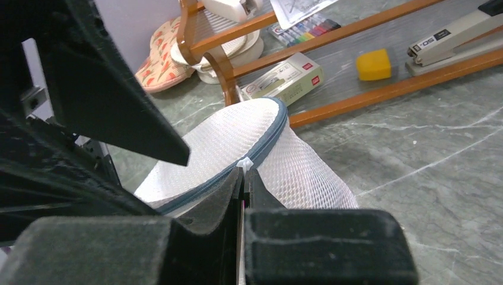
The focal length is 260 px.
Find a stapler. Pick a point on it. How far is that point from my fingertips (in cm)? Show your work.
Where the fingertips would meet: at (246, 173), depth: about 14.9 cm
Stapler: at (470, 38), depth: about 31.0 cm
Ahead = object depth - fingertip depth = 31.0 - 14.9 = 16.1 cm
Right of the fingertips: about 26.7 cm
Down from the fingertips: about -14.4 cm
Total distance = sqrt(ahead^2 + right^2 + down^2) = sqrt(16.1^2 + 26.7^2 + (-14.4)^2) = 34.3 cm
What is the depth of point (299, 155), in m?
0.182
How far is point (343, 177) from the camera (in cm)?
31.6
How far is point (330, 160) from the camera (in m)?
0.337
